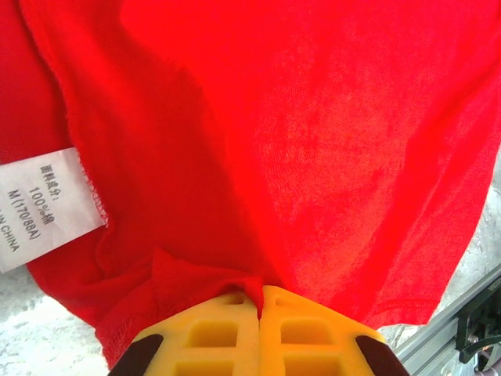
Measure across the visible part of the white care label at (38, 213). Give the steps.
Physical span: about 3.0 cm
Endpoints: (15, 162), (55, 248)
Span in the image = sqrt((55 - 15)^2 + (248 - 162)^2) = 95 px
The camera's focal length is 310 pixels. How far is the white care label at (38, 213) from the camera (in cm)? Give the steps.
Distance from the camera = focal length * physical span / span in the image = 310 * 3.0 / 95 = 9.8 cm
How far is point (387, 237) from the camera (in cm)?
22.6
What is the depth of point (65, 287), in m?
0.106
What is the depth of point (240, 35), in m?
0.140
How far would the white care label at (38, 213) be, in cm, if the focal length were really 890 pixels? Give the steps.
Distance from the camera = focal length * physical span / span in the image = 890 * 3.0 / 95 = 28.1 cm
